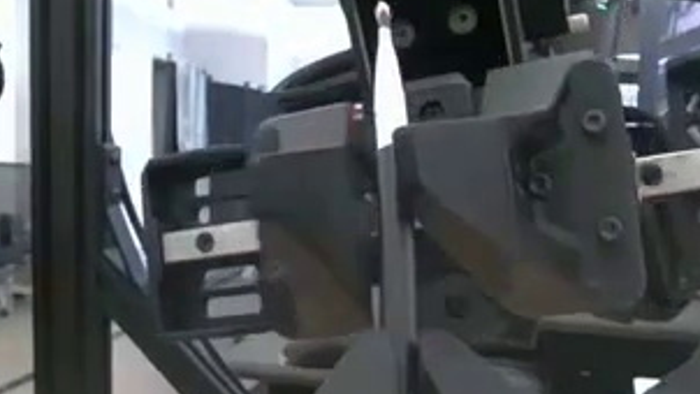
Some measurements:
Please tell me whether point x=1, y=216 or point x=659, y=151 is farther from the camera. point x=1, y=216
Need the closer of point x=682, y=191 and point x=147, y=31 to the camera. point x=682, y=191
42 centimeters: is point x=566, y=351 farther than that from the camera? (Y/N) Y
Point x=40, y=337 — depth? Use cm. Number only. 41.2
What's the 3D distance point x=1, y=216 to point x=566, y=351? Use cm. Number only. 421.1
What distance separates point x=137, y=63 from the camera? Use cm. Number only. 489.2
